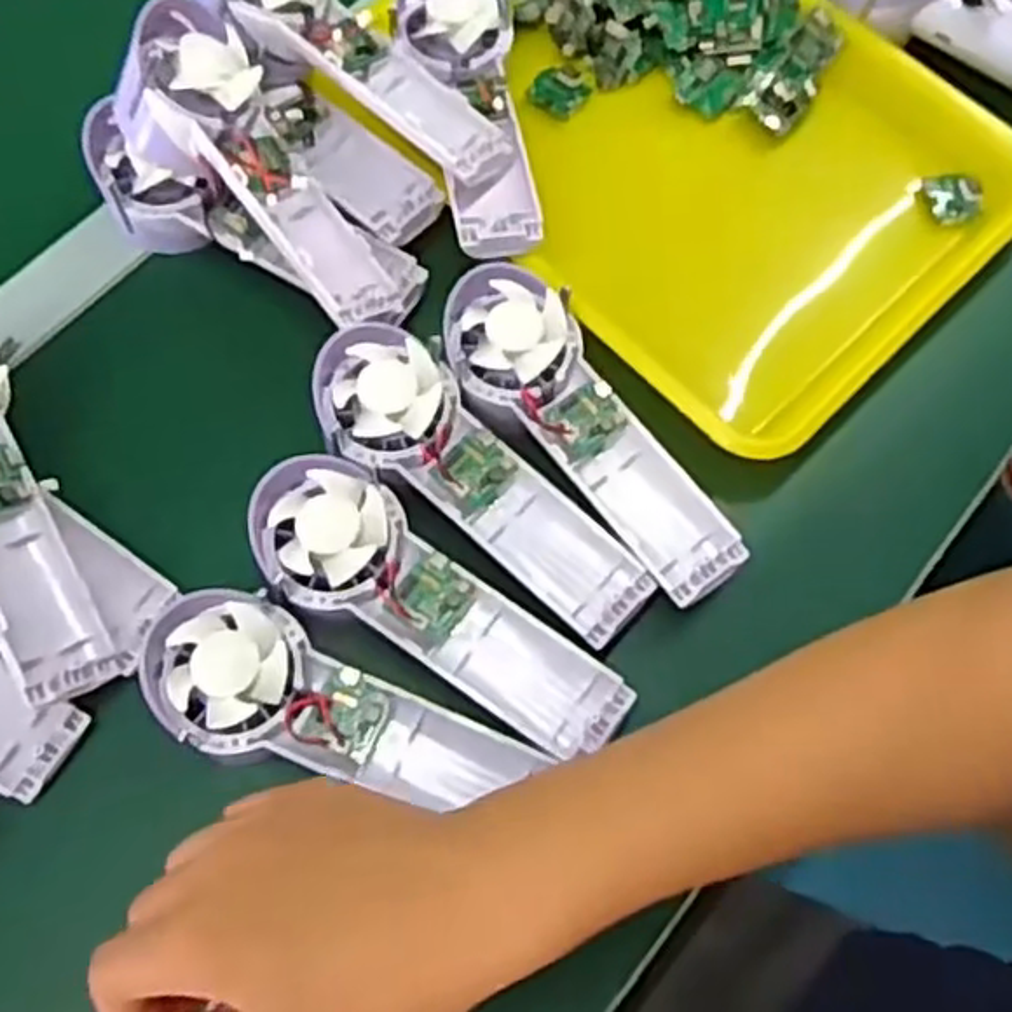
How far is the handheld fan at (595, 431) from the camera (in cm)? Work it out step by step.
Edges: (462, 276), (702, 599)
True size ≈ 18.3 cm
Size in pixels = sqrt((702 - 462)^2 + (599 - 276)^2) = 402 px
Focal length ≈ 1040 px
Depth = focal length * true size / size in pixels = 1040 * 18.3 / 402 = 47.3 cm
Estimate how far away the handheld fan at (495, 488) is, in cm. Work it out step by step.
Edges: (323, 344), (615, 636)
True size ≈ 18.3 cm
Size in pixels = sqrt((615 - 323)^2 + (636 - 344)^2) = 413 px
Depth = focal length * true size / size in pixels = 1040 * 18.3 / 413 = 46.1 cm
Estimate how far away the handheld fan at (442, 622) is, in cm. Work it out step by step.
Edges: (264, 473), (598, 749)
True size ≈ 18.3 cm
Size in pixels = sqrt((598 - 264)^2 + (749 - 473)^2) = 433 px
Depth = focal length * true size / size in pixels = 1040 * 18.3 / 433 = 44.0 cm
